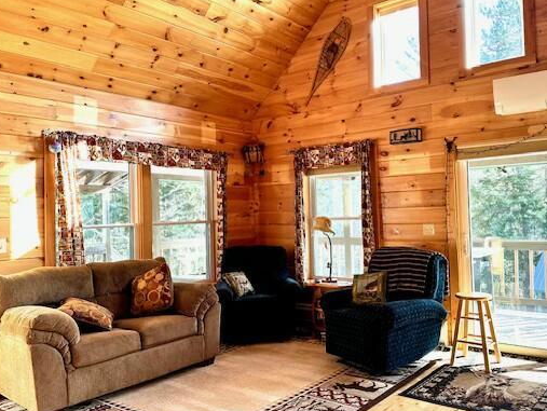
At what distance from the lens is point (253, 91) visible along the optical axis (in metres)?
5.90

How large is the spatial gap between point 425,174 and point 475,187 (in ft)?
1.57

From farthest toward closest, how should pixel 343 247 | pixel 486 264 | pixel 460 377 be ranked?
pixel 343 247 > pixel 486 264 > pixel 460 377

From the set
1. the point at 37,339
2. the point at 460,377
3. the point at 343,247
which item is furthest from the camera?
the point at 343,247

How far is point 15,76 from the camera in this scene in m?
4.10

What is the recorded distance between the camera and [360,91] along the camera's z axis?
17.1 feet

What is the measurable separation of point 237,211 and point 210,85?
157cm

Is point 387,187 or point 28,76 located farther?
point 387,187

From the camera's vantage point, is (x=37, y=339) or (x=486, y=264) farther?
(x=486, y=264)

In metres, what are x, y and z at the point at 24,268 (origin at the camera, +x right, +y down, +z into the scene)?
(-2.06, 0.52, 4.12)

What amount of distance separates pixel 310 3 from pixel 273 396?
13.1 ft

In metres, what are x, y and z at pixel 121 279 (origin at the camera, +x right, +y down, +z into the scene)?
(-1.33, 0.65, 4.31)

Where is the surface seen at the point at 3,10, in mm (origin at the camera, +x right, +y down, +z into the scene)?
(-2000, -1452, 3669)

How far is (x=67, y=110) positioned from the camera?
442cm

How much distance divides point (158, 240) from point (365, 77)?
282cm

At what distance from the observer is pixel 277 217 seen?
5995mm

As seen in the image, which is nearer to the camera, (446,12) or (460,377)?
(460,377)

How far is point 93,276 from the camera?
13.6ft

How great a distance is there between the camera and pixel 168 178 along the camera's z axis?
210 inches

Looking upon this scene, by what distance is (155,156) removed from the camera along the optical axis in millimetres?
5019

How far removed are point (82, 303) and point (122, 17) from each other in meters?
2.41

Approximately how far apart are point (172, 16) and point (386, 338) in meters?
3.37

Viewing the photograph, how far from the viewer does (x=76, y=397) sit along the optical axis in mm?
3353
